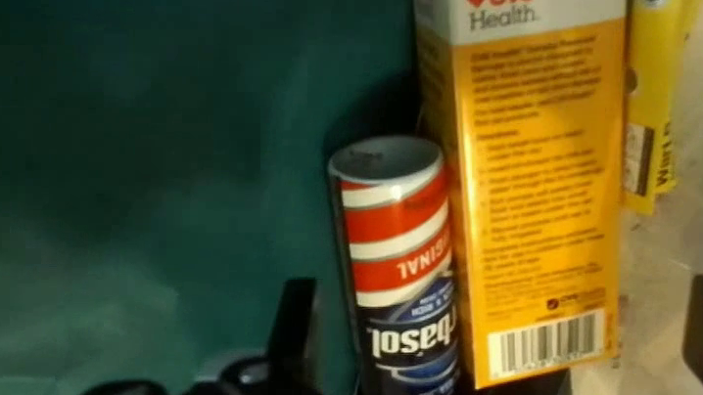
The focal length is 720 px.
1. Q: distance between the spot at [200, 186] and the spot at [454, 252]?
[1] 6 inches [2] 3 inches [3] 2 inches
[2]
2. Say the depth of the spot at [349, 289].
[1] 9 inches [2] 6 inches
[1]
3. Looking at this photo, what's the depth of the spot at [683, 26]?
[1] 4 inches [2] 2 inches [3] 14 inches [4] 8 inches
[4]
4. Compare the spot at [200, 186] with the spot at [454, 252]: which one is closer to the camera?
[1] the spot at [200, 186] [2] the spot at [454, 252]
[1]
